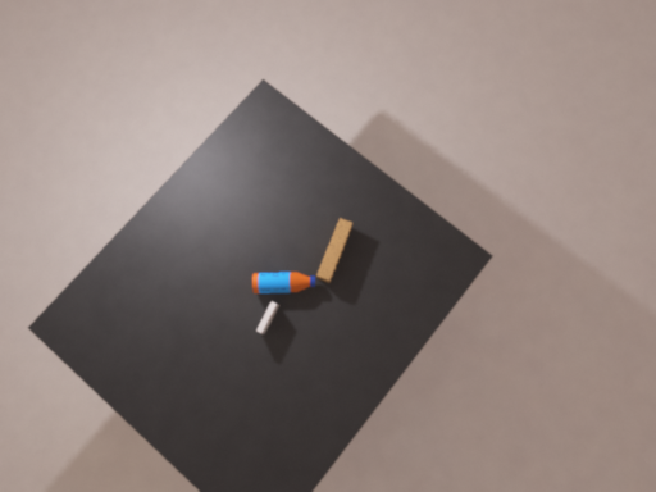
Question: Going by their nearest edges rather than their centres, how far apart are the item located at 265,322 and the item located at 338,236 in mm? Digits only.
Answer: 127

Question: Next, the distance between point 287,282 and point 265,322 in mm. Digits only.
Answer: 116

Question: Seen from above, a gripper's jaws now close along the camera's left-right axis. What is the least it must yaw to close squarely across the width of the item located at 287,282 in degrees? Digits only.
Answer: 88

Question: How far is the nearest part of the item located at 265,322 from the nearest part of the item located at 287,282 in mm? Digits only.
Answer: 24

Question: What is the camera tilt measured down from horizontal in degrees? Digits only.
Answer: 79

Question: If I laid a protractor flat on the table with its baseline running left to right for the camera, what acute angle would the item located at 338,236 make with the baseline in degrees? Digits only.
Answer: 68

